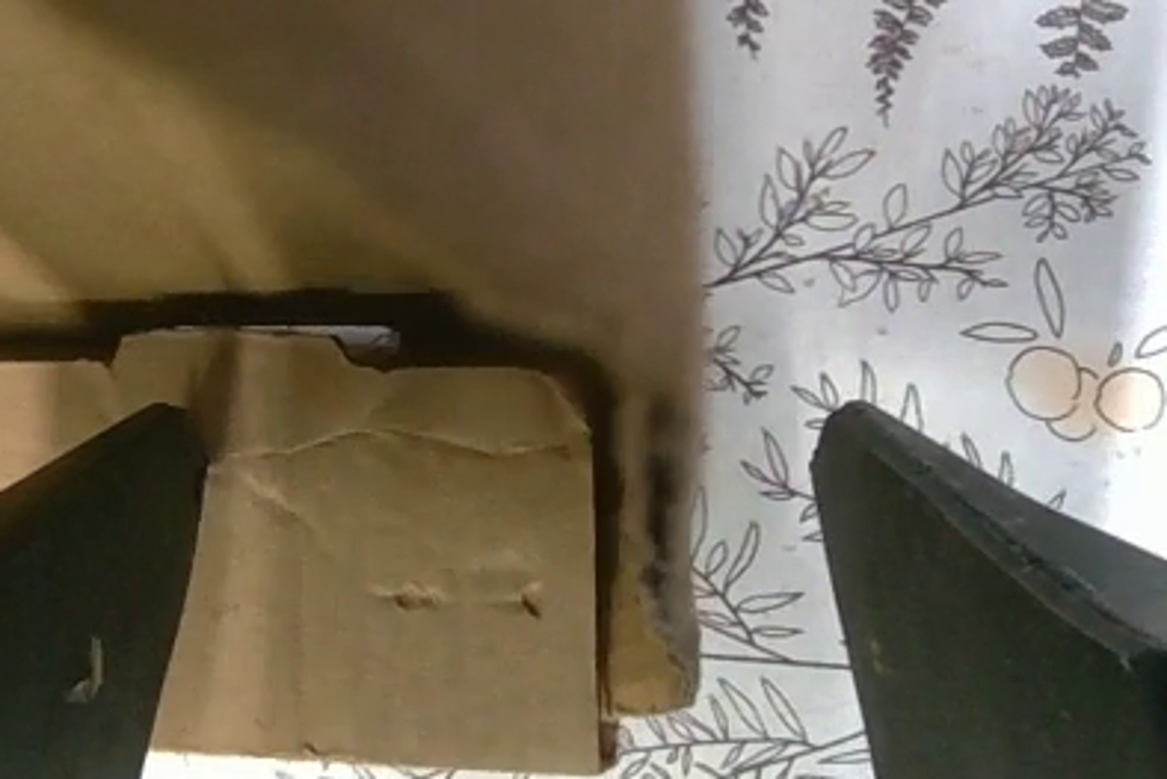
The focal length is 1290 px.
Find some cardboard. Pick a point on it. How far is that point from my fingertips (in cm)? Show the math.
Where the fingertips would meet: pixel (505, 433), depth ≈ 14.9 cm
Cardboard: pixel (392, 584), depth ≈ 14.6 cm
Ahead = object depth - fingertip depth = 14.6 - 14.9 = -0.3 cm
Right of the fingertips ≈ -1.3 cm
Down from the fingertips ≈ 1.7 cm
Distance = √(ahead² + right² + down²) = √((-0.3)² + (-1.3)² + 1.7²) = 2.2 cm
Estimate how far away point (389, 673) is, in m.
0.15
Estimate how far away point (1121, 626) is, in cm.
8.1
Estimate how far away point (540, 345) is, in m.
0.16
